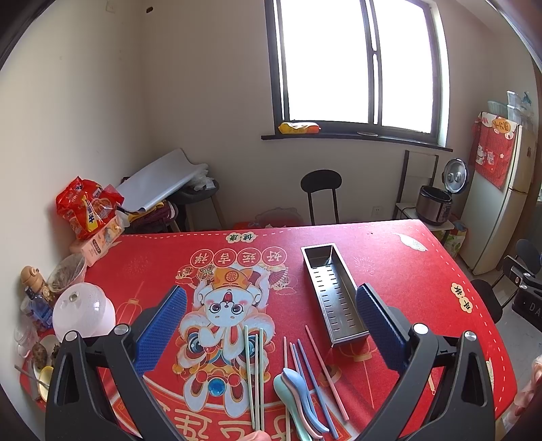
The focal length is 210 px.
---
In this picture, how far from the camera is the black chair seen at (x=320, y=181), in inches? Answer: ~43.1 in
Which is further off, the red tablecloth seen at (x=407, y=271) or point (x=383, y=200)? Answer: point (x=383, y=200)
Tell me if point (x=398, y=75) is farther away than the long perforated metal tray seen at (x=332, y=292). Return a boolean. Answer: true
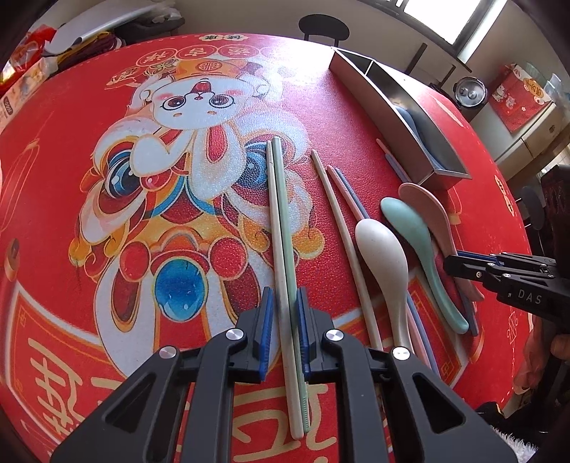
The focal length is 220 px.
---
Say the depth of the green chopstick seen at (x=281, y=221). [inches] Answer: ~6.0 in
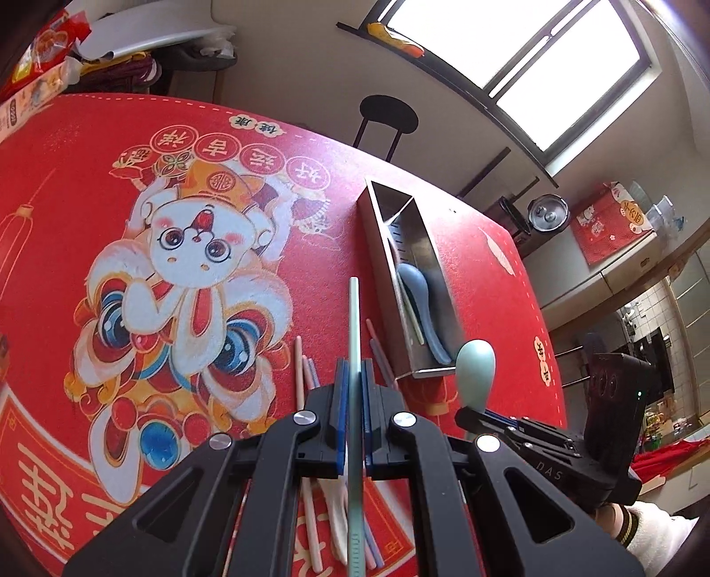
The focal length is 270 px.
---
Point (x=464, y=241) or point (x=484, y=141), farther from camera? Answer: point (x=484, y=141)
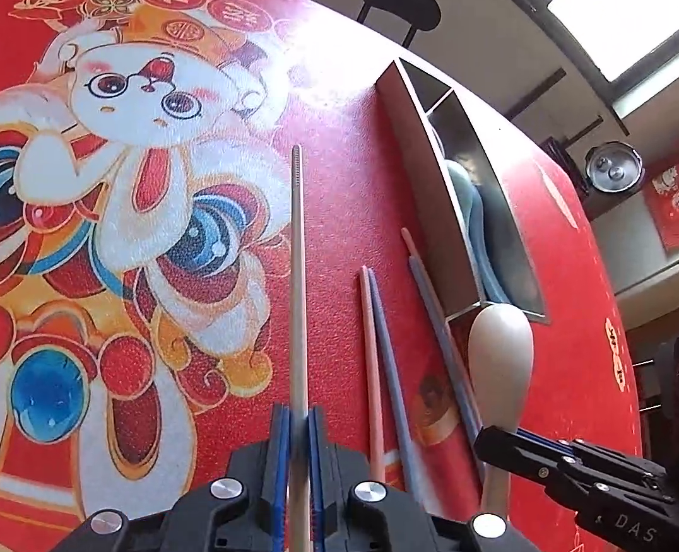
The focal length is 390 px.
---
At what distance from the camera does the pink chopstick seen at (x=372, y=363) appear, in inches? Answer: ~8.2 in
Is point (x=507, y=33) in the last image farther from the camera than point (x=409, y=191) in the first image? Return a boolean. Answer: false
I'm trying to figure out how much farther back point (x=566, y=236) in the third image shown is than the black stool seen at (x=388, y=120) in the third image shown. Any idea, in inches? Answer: ~24.0 in
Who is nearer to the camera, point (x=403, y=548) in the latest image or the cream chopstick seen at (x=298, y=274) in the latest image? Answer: point (x=403, y=548) in the latest image
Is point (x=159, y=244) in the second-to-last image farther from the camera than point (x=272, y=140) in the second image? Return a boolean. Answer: true
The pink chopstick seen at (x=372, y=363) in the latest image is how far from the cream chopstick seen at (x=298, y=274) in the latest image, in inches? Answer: ~3.2 in
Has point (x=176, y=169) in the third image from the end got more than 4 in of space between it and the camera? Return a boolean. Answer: true
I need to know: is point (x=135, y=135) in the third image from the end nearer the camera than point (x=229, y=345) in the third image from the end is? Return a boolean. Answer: false
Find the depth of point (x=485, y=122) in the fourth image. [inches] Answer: ~20.6 in
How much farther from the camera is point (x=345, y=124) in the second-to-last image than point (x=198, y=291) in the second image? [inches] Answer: 37.1 in
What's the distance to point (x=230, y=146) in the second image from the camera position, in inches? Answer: ~6.7 in
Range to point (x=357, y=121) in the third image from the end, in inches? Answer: ~9.0 in
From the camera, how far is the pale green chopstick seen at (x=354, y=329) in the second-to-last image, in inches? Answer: ~5.5 in
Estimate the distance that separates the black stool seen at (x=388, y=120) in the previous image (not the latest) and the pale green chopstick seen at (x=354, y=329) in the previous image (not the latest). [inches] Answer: ~37.3 in
